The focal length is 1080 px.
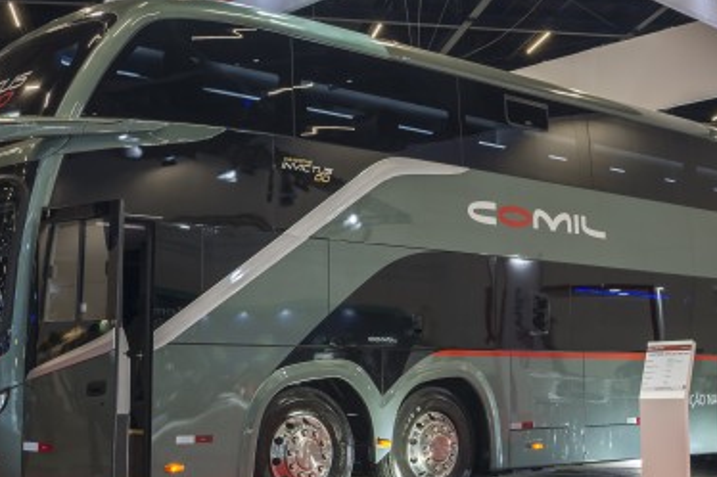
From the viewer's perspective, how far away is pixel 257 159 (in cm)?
808

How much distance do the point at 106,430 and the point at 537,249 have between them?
15.1 feet

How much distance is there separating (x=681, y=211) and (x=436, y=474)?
4268 mm

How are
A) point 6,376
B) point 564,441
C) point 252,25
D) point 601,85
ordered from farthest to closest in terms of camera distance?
point 601,85 > point 564,441 > point 252,25 > point 6,376

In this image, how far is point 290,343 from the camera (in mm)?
8117

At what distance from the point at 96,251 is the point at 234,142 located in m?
1.44

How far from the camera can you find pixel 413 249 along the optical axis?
899cm

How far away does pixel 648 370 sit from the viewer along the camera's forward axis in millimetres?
9178

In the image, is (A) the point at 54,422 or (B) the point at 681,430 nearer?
(A) the point at 54,422

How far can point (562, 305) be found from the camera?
10.2 meters

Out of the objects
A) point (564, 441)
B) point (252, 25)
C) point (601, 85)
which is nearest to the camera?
point (252, 25)

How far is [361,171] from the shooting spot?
8.69 m

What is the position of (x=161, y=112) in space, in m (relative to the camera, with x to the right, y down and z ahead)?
(-1.38, -0.89, 7.61)

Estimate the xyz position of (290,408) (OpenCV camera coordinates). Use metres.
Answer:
(-0.52, 1.30, 8.24)

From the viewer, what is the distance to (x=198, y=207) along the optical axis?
25.2 feet

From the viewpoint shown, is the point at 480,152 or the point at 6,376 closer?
the point at 6,376

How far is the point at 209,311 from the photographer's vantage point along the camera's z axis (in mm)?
7689

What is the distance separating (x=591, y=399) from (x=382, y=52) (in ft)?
12.9

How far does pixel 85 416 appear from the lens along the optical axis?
22.9 ft

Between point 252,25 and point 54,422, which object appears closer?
point 54,422

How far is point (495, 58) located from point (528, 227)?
39.0 ft

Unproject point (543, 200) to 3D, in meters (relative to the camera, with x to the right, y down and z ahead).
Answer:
(1.74, -0.36, 10.12)

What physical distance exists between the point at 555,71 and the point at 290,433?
813cm
